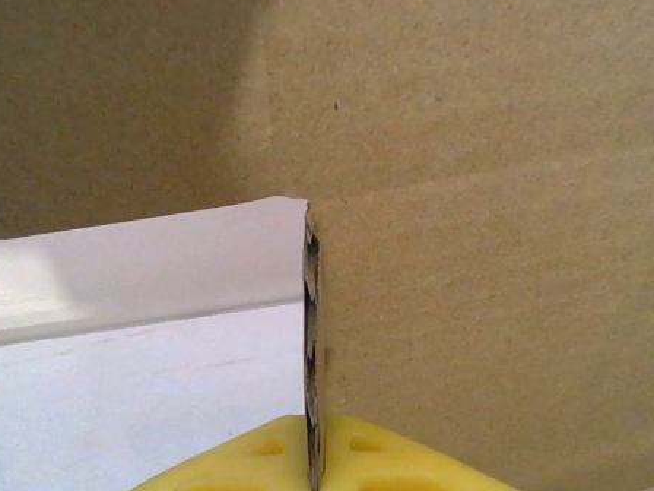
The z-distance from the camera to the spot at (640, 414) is 15 cm.
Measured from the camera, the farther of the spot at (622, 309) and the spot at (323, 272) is the spot at (622, 309).
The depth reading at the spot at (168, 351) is 42 cm.
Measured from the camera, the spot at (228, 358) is 40 cm away.
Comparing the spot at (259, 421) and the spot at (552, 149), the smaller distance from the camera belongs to the spot at (552, 149).
